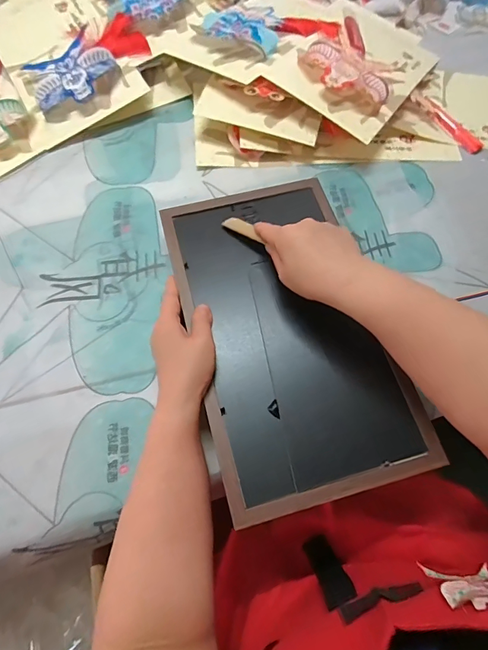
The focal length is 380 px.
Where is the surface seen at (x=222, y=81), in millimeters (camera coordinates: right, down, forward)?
(-31, -351, 554)

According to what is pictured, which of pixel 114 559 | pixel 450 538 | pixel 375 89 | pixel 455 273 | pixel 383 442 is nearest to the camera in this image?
pixel 114 559

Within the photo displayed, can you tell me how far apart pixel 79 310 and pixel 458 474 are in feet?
1.744

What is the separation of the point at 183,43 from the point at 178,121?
11.6cm

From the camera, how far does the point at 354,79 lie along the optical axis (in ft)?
1.730

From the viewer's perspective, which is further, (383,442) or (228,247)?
(228,247)

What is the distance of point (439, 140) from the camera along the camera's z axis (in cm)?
57.7

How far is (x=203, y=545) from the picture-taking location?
32.5cm

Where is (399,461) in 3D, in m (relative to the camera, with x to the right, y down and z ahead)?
(0.140, 0.123, 0.347)

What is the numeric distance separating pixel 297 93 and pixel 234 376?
0.394m

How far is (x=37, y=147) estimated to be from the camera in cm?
55.8

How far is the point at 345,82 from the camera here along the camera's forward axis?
516mm

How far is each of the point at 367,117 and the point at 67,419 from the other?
0.532 m

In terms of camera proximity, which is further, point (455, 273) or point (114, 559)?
point (455, 273)

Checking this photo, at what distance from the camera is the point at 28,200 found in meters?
0.518

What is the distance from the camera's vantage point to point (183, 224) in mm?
450

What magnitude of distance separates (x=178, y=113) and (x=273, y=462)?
1.722 feet

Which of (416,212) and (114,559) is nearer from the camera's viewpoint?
(114,559)

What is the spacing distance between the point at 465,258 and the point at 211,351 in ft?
1.162

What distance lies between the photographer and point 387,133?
1.878 ft

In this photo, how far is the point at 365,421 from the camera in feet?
1.197

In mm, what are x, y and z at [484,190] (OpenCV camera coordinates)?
(334, -187, 536)

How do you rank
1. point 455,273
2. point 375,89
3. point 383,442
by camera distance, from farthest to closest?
point 375,89
point 455,273
point 383,442
